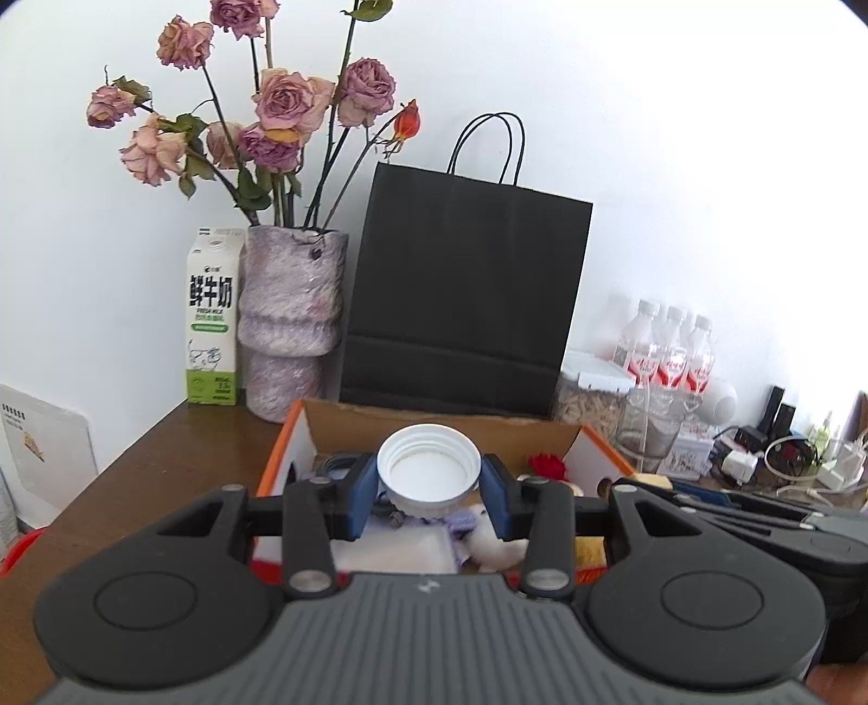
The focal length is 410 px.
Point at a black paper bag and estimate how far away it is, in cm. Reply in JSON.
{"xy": [468, 270], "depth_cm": 44.1}
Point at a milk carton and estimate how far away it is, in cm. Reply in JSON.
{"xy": [215, 255], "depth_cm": 43.9}
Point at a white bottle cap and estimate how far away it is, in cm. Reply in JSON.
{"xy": [646, 307], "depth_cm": 52.1}
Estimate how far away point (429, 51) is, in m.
0.448
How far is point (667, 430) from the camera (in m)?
0.462
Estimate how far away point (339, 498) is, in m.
0.103
